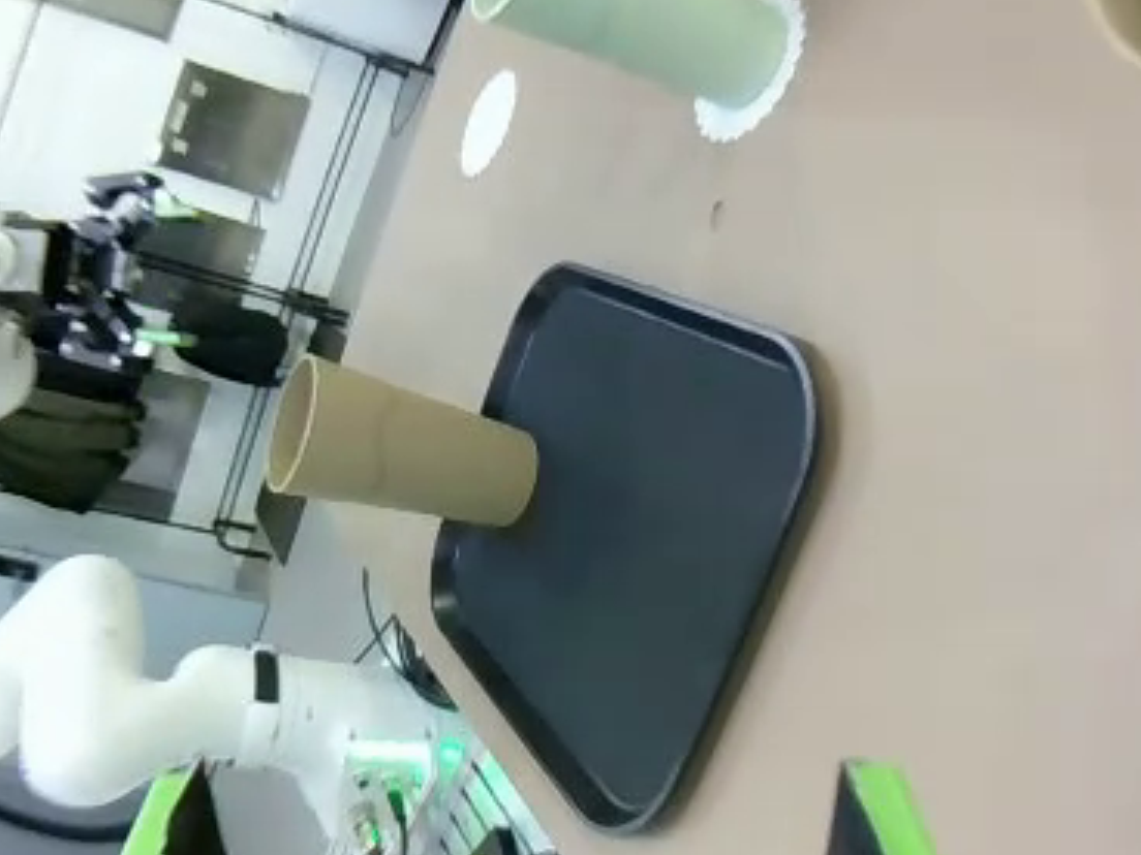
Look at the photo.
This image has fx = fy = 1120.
<question>What's the tan cup at (361, 441)'s width? [cm] Digits only.</question>
<answer>7.0</answer>
<question>What's the end-to-end length of the tan cup at (361, 441)? [cm] Digits only.</question>
<answer>16.6</answer>
<question>How far away from the viewer does the tan cup at (361, 441) sit? [cm] Digits only.</question>
<answer>64.9</answer>
<question>What's the 3D distance the black tray at (603, 614) to the tan cup at (361, 441)? [cm] Digits only.</question>
<answer>17.2</answer>
<question>From where this photo was taken, how far away is the black tray? [cm] Digits only.</question>
<answer>61.6</answer>
